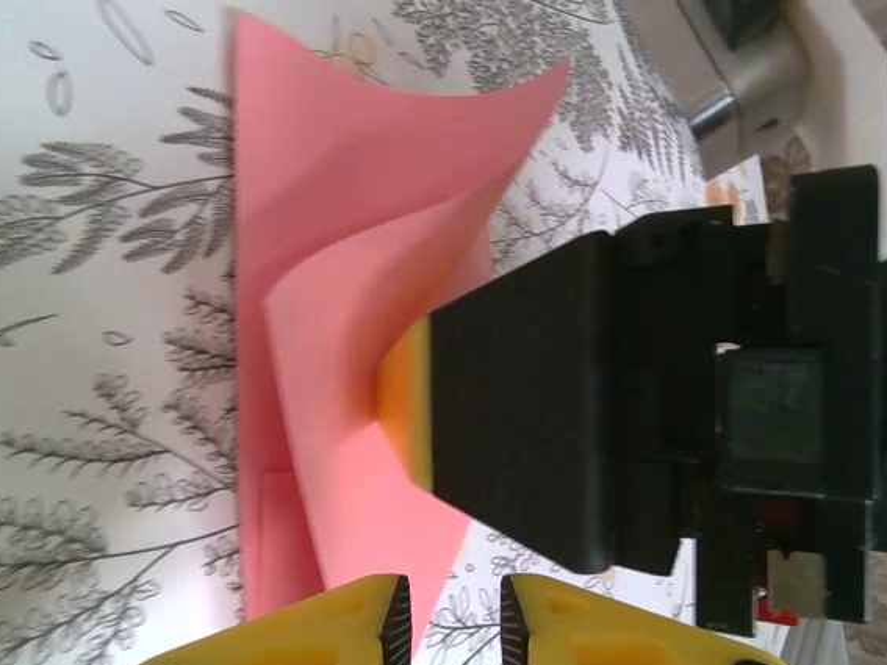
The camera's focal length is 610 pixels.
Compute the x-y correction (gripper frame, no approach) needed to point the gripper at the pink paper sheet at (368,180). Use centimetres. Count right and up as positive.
-2.2, +4.8

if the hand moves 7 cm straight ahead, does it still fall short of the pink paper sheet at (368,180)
Yes

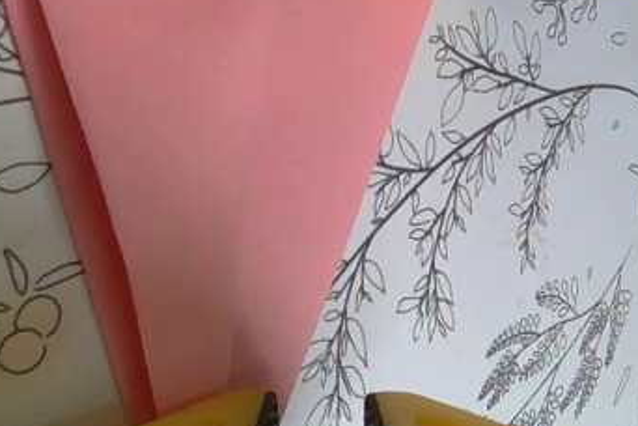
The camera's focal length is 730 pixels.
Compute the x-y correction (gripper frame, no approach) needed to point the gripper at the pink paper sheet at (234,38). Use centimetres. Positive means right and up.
-1.1, +4.5

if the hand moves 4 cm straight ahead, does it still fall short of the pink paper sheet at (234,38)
No

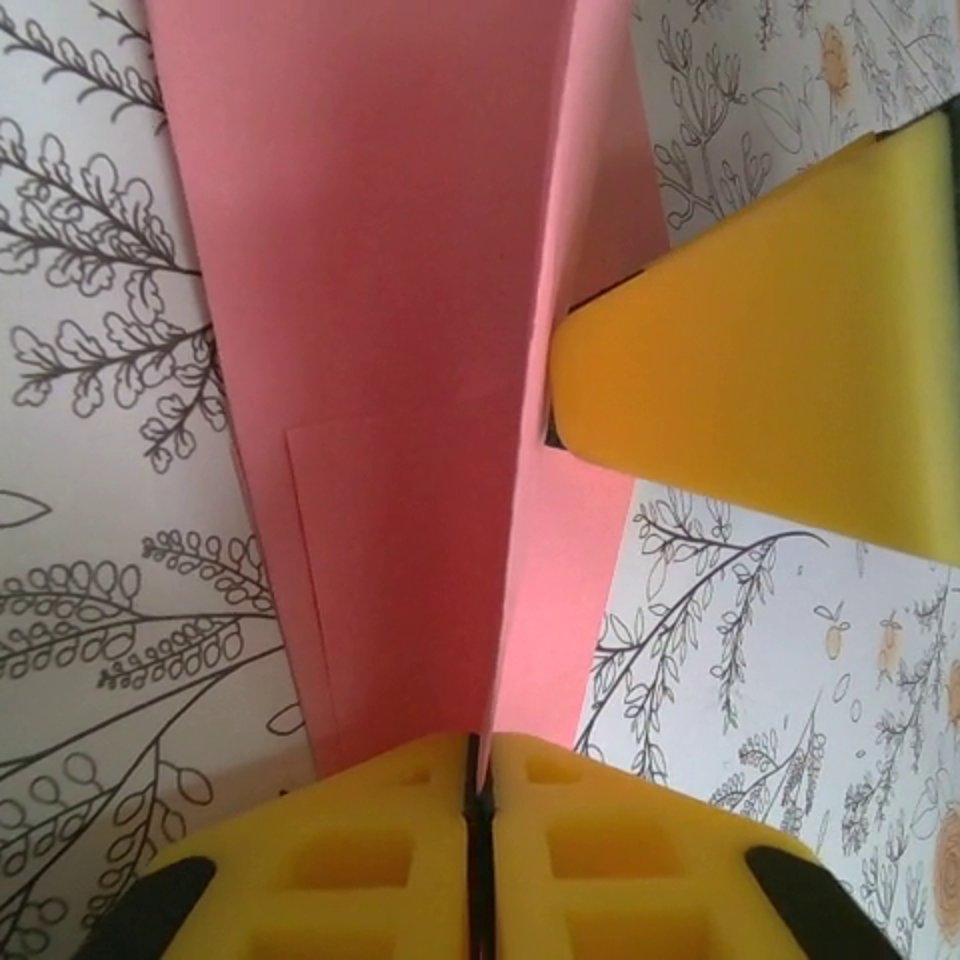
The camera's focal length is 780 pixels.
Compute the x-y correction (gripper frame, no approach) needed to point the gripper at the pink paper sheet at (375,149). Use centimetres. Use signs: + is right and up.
-1.3, +6.7

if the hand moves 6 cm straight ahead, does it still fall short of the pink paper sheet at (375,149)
No

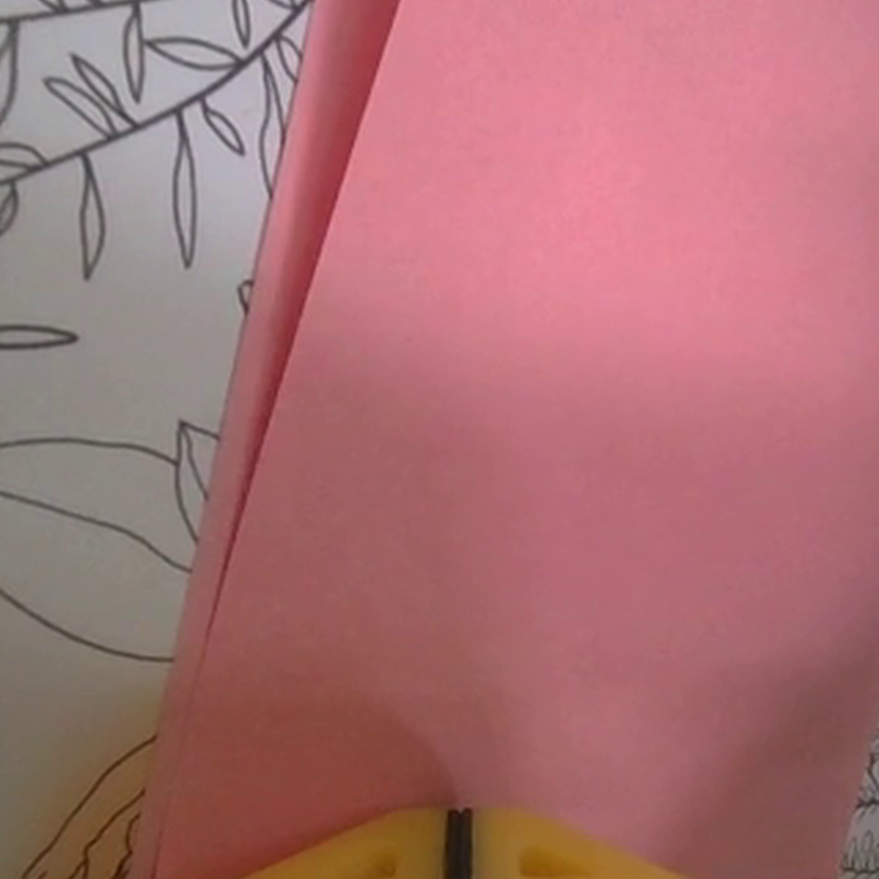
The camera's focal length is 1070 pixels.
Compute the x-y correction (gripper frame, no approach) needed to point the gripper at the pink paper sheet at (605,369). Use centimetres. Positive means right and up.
+1.3, +3.8

